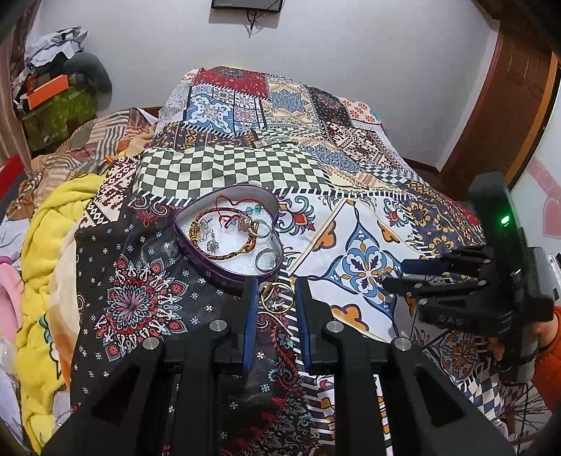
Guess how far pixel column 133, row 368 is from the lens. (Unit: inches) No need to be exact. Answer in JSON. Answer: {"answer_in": 2}
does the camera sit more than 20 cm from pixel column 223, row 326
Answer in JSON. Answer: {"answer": false}
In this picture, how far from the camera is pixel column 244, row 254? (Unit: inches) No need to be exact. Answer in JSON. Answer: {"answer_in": 7}
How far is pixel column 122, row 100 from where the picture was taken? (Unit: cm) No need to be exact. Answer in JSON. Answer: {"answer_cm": 107}
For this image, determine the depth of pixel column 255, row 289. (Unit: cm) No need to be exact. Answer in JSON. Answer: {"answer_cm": 11}
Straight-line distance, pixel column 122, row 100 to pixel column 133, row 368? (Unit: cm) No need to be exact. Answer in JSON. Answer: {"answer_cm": 174}
